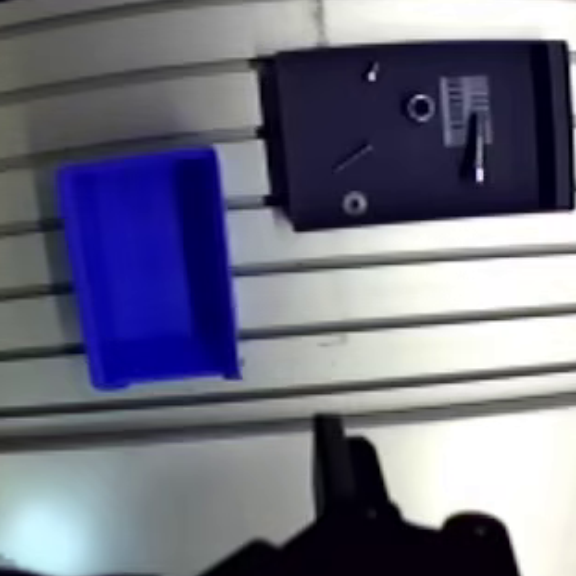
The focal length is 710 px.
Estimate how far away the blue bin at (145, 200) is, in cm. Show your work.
Physical size ≈ 16.0 cm
Opposite edges: (135, 157), (163, 378)
Size in the image = √((163 − 135)² + (378 − 157)²) = 223 px
Distance = focal length × physical size / size in the image = 710 × 16.0 / 223 = 50.9 cm
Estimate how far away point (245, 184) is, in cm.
50.0
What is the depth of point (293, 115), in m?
0.475
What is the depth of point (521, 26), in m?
0.458
